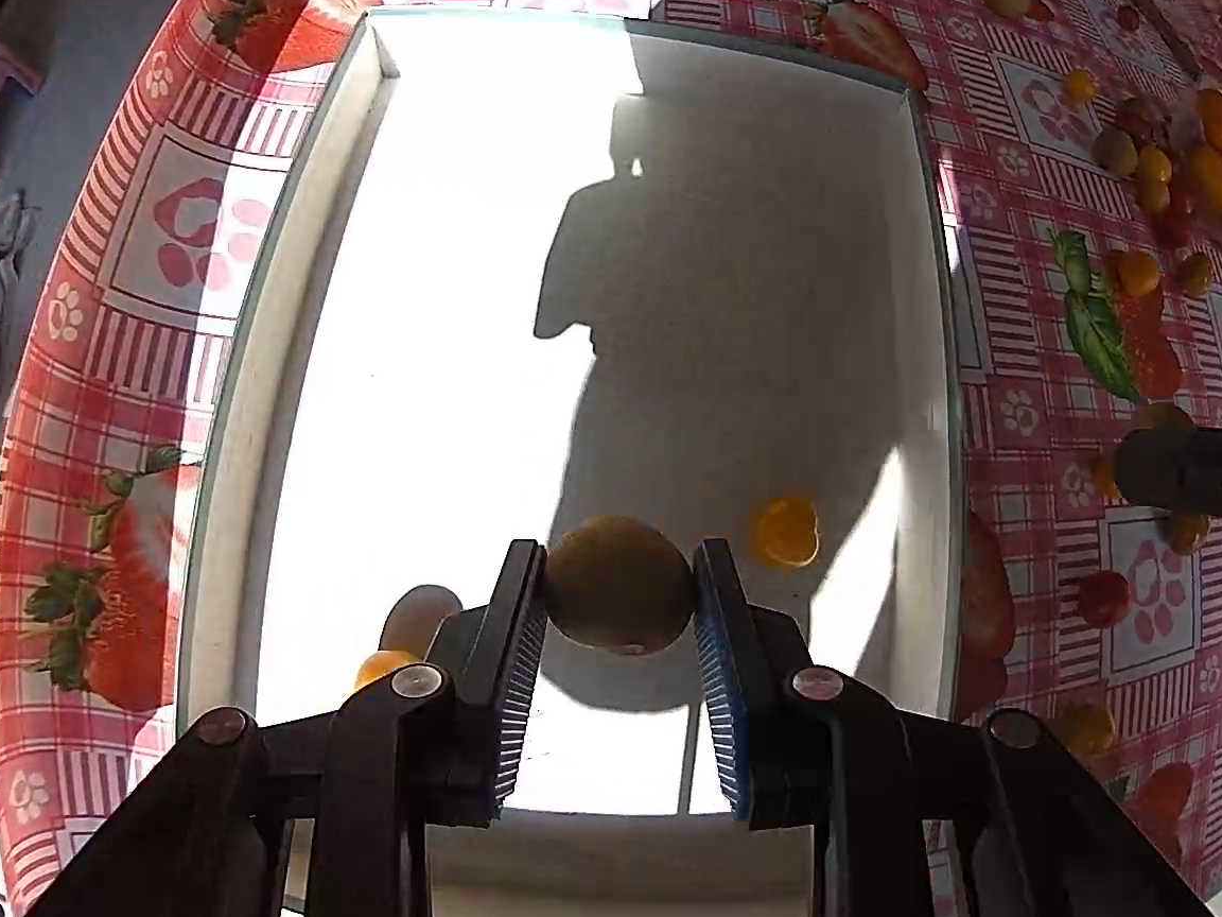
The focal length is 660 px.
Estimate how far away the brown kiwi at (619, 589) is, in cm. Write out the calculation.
Actual size ≈ 2.4 cm
Edges: (604, 650), (637, 519)
Apparent size = √((637 - 604)² + (650 - 519)²) = 135 px
Depth = focal length × actual size / apparent size = 660 × 2.4 / 135 = 11.7 cm
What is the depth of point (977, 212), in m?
0.241
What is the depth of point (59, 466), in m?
0.145
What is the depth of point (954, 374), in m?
0.178
